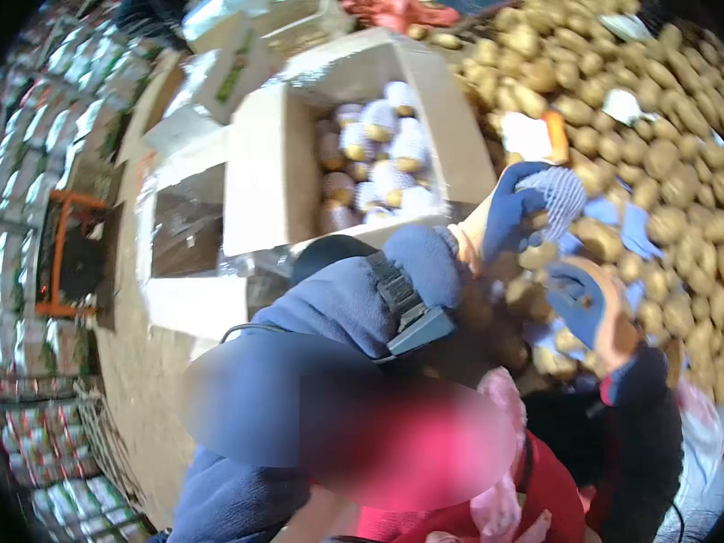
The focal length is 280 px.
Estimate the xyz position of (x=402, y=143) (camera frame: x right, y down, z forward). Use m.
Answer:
(0.092, -0.297, 0.591)

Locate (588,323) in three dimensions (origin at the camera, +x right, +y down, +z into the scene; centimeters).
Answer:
(23.8, 5.3, 21.6)

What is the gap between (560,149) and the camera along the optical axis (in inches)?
18.05

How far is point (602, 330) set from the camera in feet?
0.670

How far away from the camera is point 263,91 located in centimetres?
54.6

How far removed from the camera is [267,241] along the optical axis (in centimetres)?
49.1

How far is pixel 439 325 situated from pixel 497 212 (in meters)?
0.130

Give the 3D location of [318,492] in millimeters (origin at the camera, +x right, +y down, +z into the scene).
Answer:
(-34, 165, 158)

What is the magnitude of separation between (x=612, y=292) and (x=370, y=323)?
25.4 centimetres

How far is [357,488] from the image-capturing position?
0.574ft

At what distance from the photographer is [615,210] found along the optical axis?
0.443 metres

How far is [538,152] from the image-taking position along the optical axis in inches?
22.58

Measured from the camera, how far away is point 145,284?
690 millimetres

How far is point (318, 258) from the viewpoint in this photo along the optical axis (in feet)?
1.336
